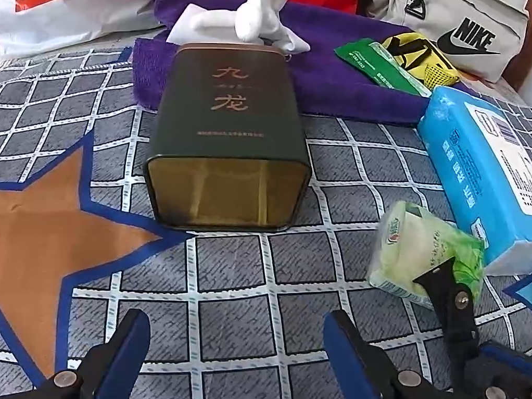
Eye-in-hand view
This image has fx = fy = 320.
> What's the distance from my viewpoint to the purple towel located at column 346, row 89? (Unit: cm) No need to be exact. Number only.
23
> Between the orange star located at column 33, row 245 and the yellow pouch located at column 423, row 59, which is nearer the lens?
orange star
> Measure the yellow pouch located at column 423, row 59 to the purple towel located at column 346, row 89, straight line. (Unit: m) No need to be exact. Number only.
0.18
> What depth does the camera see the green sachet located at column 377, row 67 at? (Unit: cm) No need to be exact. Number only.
29
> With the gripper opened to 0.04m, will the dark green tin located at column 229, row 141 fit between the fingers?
No
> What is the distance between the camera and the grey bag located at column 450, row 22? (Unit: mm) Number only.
316
